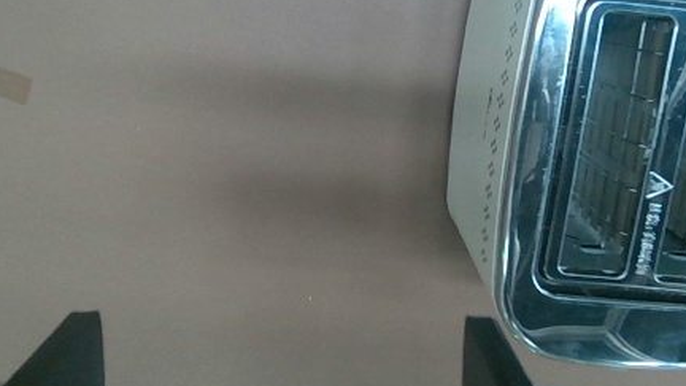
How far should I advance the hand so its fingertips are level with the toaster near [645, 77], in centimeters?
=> 16.0
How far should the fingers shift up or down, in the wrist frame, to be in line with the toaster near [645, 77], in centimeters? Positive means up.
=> +5.7
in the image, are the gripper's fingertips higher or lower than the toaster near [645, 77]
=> lower
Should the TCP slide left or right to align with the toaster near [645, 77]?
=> right
